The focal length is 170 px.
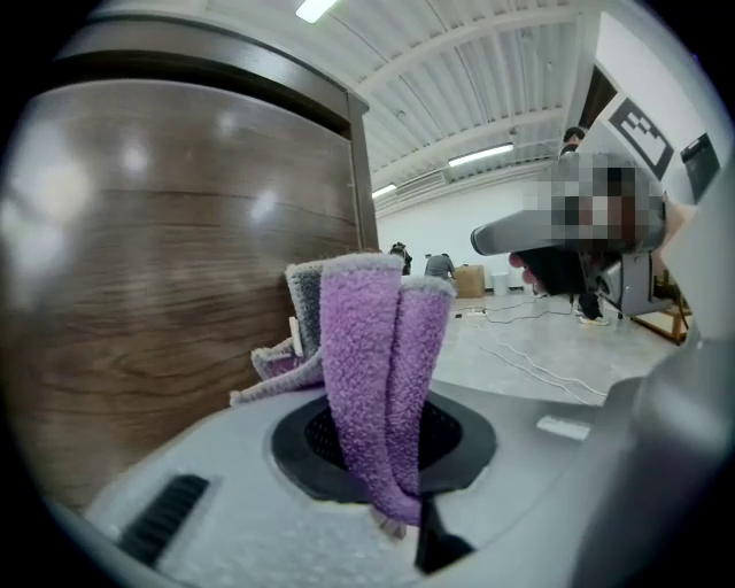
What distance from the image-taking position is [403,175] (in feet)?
11.725

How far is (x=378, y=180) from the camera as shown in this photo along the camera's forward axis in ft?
11.871

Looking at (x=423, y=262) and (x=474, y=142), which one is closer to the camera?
(x=474, y=142)

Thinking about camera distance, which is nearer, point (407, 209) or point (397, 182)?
point (397, 182)

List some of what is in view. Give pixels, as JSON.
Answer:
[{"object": "cloth", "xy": [373, 378]}, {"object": "sink cabinet", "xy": [148, 286]}]

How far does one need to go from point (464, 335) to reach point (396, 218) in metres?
4.374

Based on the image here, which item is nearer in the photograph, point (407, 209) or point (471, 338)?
point (471, 338)

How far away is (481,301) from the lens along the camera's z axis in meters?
2.705

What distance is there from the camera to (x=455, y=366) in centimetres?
93.3

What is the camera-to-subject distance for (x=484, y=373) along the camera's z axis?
78.9 cm

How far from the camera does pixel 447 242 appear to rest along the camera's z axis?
4.181 metres

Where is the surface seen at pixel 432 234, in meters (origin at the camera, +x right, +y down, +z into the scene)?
(1.591, -1.492, 4.379)

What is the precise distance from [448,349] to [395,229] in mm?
4454

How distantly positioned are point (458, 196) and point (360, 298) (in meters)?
4.903

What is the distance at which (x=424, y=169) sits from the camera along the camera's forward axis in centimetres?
334.8

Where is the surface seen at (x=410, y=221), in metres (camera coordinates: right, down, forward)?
(1.079, -1.989, 4.695)

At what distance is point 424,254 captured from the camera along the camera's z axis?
4.599 meters

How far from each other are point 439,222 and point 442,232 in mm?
293
